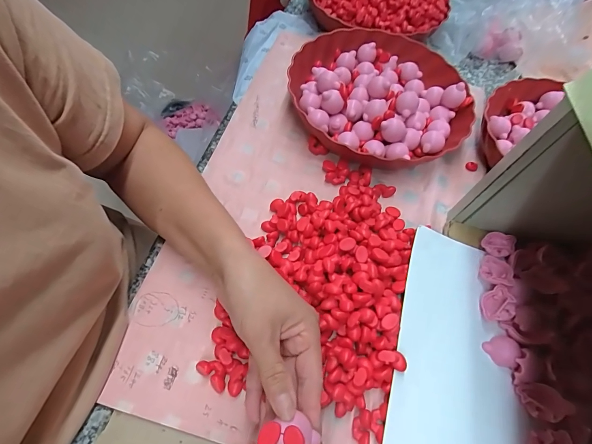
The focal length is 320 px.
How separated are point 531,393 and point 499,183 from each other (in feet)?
0.618

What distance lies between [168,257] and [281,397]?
0.612 ft

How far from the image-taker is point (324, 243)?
0.333 metres

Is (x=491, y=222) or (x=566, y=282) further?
(x=491, y=222)

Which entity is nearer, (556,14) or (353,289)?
(353,289)

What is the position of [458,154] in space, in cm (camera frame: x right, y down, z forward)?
(22.1, -9.1, 43.7)

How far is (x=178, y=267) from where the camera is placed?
1.084 ft

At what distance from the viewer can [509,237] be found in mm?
348

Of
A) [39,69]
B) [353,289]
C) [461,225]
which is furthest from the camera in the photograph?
[461,225]

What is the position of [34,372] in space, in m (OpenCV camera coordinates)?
(-0.164, 0.094, 0.201)

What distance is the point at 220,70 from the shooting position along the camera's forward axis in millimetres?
1181

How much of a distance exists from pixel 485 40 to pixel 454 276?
0.421 m

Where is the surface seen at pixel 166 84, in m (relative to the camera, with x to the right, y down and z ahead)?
(-0.516, -0.547, 1.277)

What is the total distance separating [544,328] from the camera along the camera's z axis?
11.68 inches

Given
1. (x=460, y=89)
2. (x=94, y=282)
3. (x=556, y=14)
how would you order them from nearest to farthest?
(x=94, y=282) → (x=460, y=89) → (x=556, y=14)

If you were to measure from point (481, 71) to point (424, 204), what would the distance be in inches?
12.14

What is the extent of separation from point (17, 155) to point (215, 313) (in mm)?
194

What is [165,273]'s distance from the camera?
1.065 ft

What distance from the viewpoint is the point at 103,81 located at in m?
0.265

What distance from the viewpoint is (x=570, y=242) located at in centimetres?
32.5

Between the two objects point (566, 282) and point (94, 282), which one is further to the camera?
point (566, 282)

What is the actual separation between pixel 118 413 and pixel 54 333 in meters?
0.100

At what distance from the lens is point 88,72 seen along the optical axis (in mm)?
250
